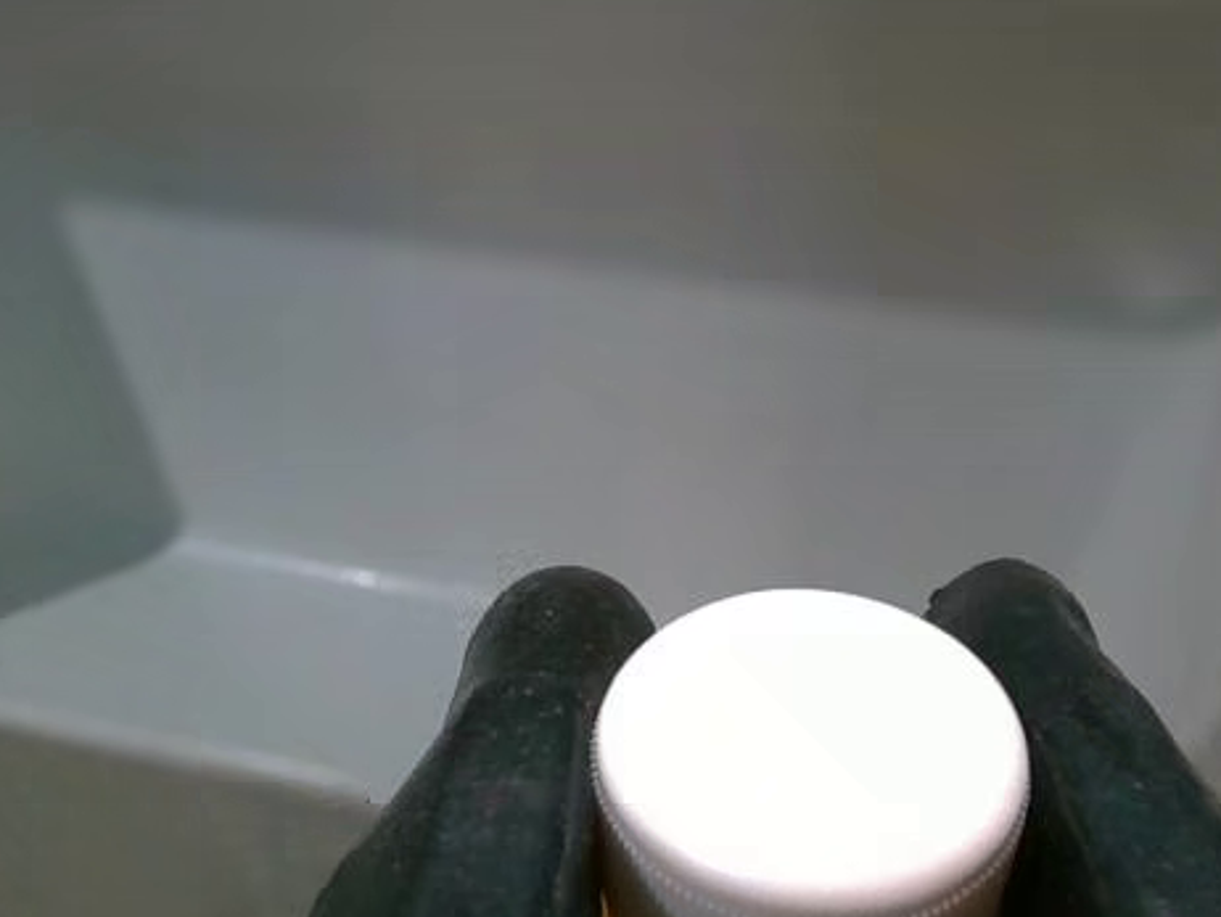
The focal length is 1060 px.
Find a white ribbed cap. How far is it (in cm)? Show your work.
Position in the image: (810, 778)
Opposite edges: (603, 828), (1021, 828)
Size in pixels = 1021 - 603 = 418 px
True size ≈ 2.5 cm
Distance = focal length · true size / size in pixels = 1060 · 2.5 / 418 = 6.3 cm
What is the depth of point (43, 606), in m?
0.270
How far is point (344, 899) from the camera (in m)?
0.061
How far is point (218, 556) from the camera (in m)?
0.279
